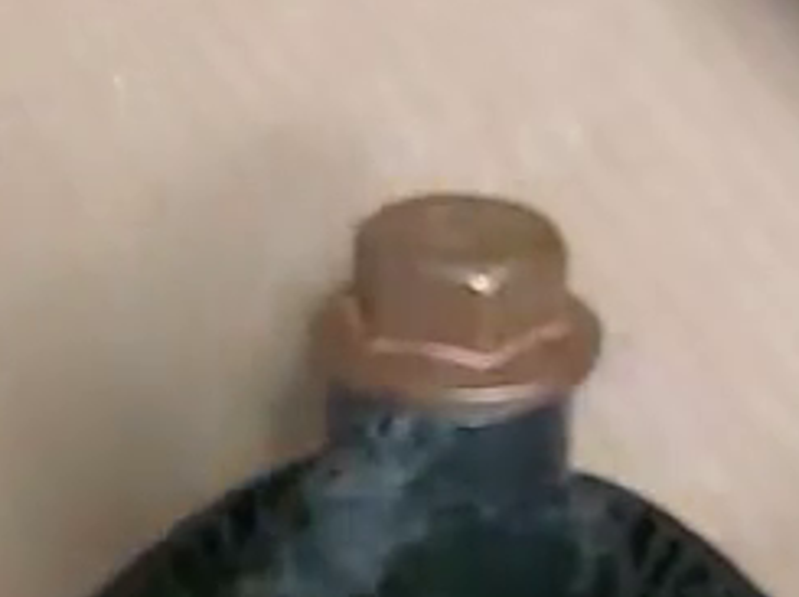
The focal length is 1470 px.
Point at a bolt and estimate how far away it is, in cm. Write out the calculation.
Position in the image: (454, 318)
Endpoints: (351, 284), (598, 326)
Apparent span = sqrt((598 - 351)**2 + (326 - 284)**2) = 251 px
Real span ~ 1.9 cm
Depth = focal length * real span / apparent span = 1470 * 1.9 / 251 = 11.1 cm
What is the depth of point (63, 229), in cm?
17.0
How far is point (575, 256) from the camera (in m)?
0.152
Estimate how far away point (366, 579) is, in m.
0.108
